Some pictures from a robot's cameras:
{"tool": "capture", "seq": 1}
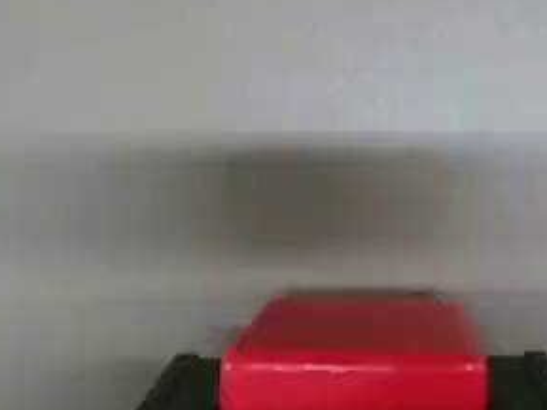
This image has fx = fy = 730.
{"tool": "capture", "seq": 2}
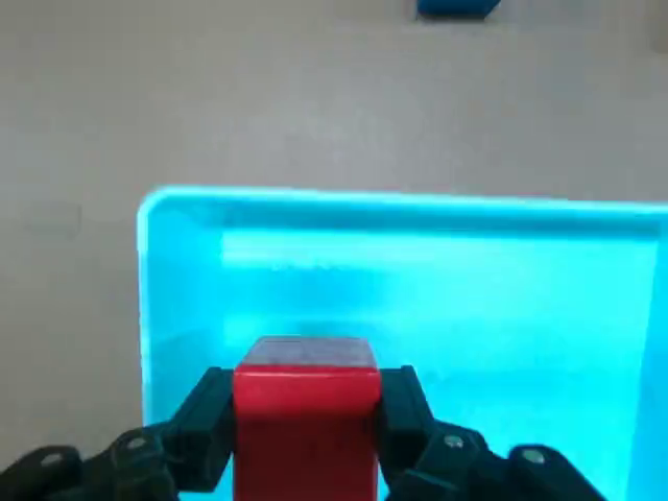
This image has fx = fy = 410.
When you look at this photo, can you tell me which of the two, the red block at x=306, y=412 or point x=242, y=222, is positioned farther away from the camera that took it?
point x=242, y=222
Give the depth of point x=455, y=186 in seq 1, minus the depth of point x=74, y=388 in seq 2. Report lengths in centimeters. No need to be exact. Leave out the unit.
-8
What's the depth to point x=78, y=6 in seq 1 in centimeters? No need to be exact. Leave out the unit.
21
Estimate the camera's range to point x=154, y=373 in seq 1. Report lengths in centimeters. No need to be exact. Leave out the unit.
21
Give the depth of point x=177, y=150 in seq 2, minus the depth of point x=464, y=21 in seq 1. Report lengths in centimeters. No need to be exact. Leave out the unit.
7
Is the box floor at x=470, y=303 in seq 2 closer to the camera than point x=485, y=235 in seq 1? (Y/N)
N
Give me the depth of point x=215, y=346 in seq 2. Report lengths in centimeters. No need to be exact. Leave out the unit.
26
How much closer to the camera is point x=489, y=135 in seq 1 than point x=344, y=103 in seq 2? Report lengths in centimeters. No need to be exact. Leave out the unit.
7
